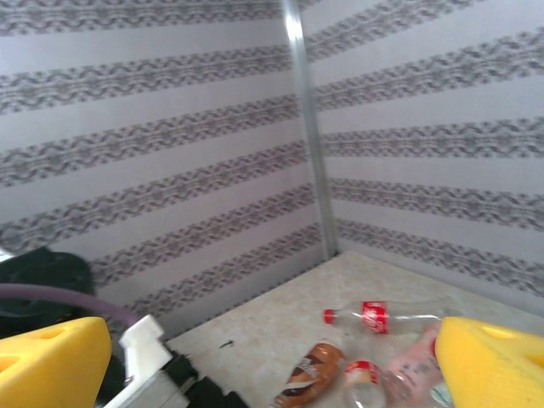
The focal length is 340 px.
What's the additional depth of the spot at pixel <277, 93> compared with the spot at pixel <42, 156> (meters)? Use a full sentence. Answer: Relative to the camera, the spot at pixel <277, 93> is deeper than the spot at pixel <42, 156> by 0.264 m.
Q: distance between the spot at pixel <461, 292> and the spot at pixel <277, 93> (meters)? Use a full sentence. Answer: The 3D distance between the spot at pixel <461, 292> and the spot at pixel <277, 93> comes to 0.683 m.
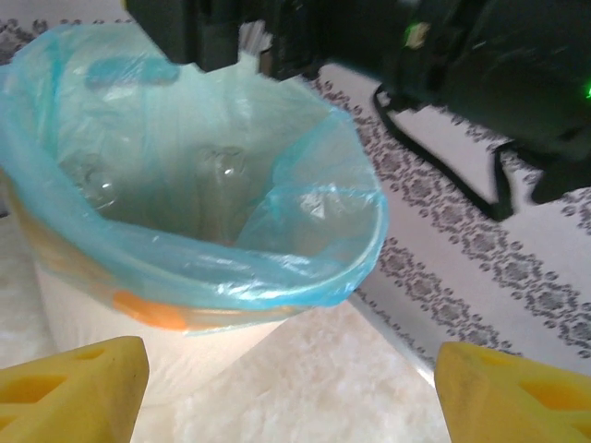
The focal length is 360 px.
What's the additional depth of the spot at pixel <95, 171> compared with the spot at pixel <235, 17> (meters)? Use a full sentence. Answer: Relative to the camera, the spot at pixel <95, 171> is deeper than the spot at pixel <235, 17> by 0.162 m.
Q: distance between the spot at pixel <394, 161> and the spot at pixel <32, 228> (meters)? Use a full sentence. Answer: The 3D distance between the spot at pixel <394, 161> and the spot at pixel <32, 228> comes to 0.481 m.
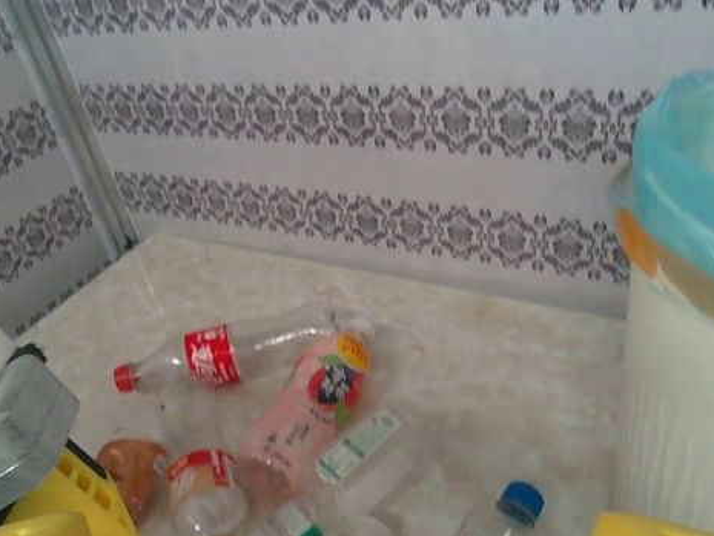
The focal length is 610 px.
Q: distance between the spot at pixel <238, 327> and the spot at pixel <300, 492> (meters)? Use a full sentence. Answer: The 3D distance between the spot at pixel <238, 327> and the spot at pixel <300, 492> comes to 0.215 m.
